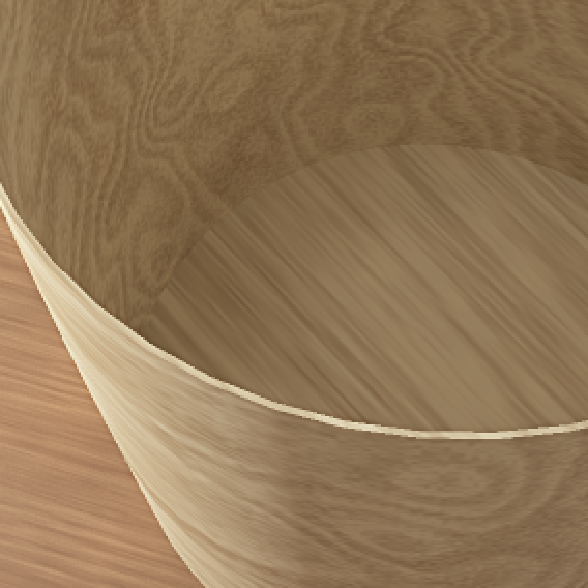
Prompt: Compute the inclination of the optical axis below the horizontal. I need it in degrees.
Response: 60 deg

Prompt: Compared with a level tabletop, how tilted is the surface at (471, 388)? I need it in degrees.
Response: 0 deg

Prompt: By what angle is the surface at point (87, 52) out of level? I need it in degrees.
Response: 86 deg

